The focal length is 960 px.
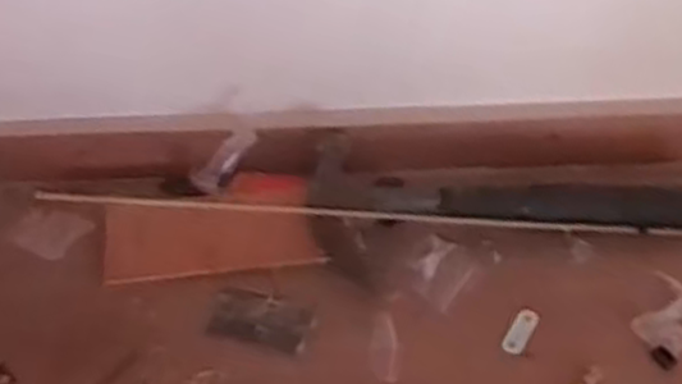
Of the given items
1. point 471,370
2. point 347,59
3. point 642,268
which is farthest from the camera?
point 347,59

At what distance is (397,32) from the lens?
711 mm

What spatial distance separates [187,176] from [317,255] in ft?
0.48

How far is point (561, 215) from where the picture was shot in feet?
2.28

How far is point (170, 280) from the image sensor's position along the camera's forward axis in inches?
26.26

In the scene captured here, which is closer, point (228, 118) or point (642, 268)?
point (642, 268)

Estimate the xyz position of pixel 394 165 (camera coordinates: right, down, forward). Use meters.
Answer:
(0.040, -0.019, 0.722)

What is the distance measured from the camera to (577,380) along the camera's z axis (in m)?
0.59

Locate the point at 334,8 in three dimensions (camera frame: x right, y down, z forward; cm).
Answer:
(-0.5, -13.1, 69.5)

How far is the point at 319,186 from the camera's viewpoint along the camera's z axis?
68.4 cm

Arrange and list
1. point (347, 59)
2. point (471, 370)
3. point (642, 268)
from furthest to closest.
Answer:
point (347, 59) > point (642, 268) > point (471, 370)

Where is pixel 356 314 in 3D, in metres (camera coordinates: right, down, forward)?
(0.010, 0.080, 0.628)

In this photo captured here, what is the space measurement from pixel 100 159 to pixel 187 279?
0.14m

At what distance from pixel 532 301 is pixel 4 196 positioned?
1.344 feet

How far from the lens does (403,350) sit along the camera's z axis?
605 millimetres

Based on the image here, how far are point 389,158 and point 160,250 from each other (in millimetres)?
182

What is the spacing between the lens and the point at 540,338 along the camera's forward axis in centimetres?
61.9

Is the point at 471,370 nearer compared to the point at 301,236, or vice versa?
the point at 471,370

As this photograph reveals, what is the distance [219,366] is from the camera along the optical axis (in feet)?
1.99

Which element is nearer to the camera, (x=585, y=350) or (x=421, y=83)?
(x=585, y=350)

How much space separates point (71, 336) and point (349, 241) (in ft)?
0.66

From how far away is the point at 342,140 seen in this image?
71.6 centimetres

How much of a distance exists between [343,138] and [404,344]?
0.584 ft
